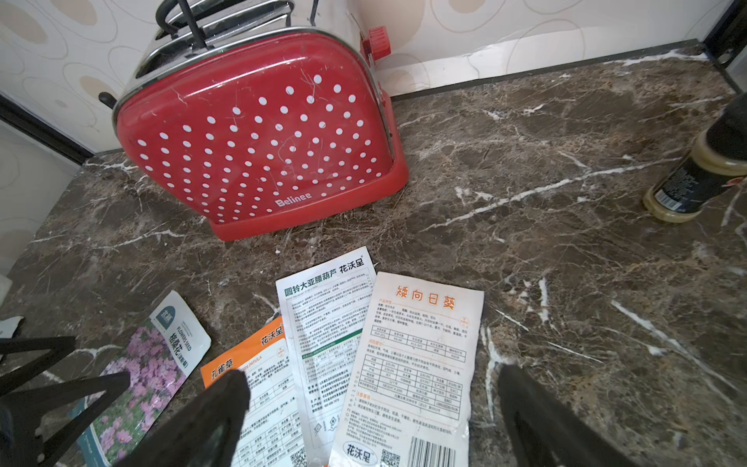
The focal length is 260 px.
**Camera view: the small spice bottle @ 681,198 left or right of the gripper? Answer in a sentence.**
Relative to the gripper, the small spice bottle @ 681,198 is on the right.

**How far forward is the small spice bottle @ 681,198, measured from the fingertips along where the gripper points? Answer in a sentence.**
The along-axis distance from the fingertips to the small spice bottle @ 681,198 works out to 15.2cm.

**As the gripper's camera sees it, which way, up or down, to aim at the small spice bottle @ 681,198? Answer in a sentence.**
Aiming the end effector at the small spice bottle @ 681,198 requires, in the camera image, a move up.

